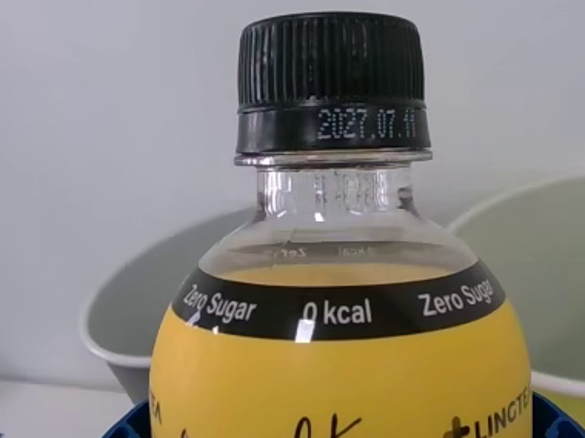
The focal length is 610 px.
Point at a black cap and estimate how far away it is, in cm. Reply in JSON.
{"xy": [293, 83], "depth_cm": 9.9}
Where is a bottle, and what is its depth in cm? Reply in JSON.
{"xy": [339, 428], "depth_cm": 8.2}
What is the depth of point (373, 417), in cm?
8.2
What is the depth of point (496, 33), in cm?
35.5
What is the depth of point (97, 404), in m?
0.664
